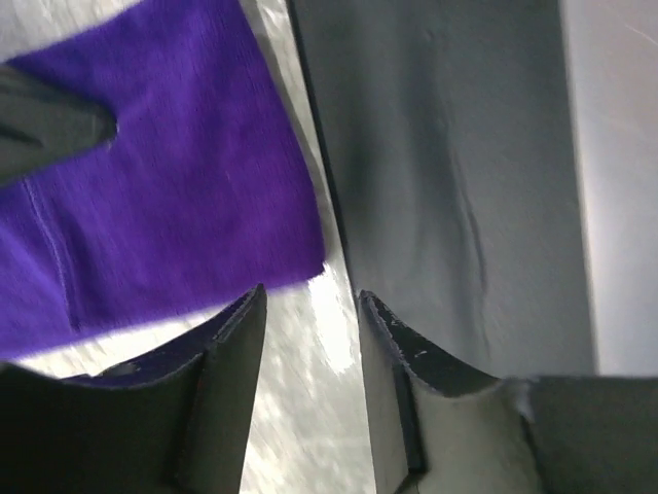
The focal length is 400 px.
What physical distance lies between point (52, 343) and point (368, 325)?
0.811 ft

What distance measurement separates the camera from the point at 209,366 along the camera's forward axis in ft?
0.266

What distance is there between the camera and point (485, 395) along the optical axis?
38mm

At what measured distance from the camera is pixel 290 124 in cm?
20.0

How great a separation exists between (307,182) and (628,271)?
164mm

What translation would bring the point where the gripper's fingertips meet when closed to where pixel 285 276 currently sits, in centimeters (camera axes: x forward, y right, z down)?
(6.3, -1.6, -0.4)

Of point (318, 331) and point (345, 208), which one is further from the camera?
point (318, 331)

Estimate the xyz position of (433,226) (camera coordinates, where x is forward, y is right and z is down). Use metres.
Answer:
(0.205, 0.054, -0.012)

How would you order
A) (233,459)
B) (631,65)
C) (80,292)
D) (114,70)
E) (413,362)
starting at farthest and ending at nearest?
(80,292) → (114,70) → (631,65) → (233,459) → (413,362)

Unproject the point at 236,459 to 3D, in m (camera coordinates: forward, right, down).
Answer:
(0.106, -0.024, 0.056)

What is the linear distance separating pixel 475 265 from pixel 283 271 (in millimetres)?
99

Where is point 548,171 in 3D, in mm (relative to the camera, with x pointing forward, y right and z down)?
(188, 104, -37)

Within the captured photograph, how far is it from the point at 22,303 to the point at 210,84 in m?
0.189

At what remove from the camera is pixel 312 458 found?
0.261 metres

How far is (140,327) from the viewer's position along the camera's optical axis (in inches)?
9.55

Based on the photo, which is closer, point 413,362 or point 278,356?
point 413,362

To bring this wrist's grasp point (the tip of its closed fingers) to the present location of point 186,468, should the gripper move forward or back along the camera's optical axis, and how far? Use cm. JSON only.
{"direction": "back", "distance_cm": 7.8}

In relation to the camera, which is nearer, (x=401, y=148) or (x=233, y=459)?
(x=233, y=459)

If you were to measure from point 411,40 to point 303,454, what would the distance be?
0.248 m

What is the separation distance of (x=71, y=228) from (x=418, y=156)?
0.631ft

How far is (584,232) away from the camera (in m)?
0.193

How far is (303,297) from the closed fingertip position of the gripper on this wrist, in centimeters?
8.2

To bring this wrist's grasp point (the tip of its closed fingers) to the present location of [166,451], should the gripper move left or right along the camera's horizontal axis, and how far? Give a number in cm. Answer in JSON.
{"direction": "left", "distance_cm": 1.9}

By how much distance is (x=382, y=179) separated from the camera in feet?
0.668

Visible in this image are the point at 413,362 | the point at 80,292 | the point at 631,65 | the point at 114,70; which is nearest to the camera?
the point at 413,362

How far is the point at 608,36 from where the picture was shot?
0.170 metres

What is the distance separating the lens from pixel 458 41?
0.180 metres
